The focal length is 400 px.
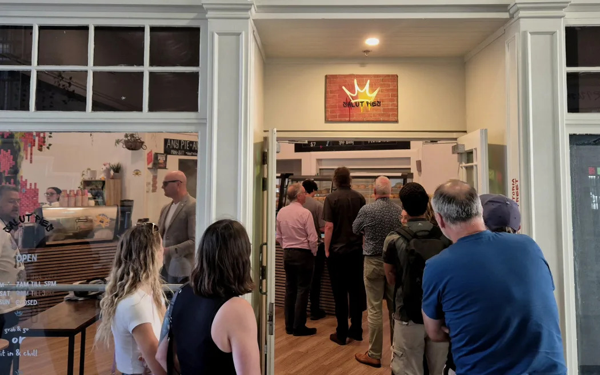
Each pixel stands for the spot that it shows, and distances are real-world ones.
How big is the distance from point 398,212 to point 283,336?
6.17 ft

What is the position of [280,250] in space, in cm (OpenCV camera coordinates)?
(-26, 82, 521)

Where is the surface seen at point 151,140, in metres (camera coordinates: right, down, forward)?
(-0.92, -0.29, 2.47)

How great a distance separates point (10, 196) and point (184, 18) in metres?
1.54

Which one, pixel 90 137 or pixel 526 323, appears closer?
pixel 526 323

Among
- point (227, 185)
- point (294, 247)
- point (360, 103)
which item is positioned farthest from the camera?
point (294, 247)

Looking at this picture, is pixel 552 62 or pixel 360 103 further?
pixel 360 103

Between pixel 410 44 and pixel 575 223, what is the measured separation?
1.63 m

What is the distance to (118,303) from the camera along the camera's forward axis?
1669 millimetres

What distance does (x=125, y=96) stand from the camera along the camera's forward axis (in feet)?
8.14

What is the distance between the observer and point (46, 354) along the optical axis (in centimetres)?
244

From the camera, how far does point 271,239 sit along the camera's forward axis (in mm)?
2881

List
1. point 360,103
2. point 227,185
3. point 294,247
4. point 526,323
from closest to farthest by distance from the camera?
point 526,323 → point 227,185 → point 360,103 → point 294,247

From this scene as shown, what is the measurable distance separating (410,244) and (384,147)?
16.1 ft

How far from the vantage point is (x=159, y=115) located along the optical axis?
2459 mm

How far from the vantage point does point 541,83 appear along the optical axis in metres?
2.39

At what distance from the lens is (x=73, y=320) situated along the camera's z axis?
7.88 ft

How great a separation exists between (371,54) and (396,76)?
0.92ft

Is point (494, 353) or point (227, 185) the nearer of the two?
point (494, 353)

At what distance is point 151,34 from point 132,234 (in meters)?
1.40

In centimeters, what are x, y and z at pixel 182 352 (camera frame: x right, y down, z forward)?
(-41, 57, 138)

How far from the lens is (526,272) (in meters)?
1.35

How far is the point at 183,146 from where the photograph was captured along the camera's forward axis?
8.16 ft
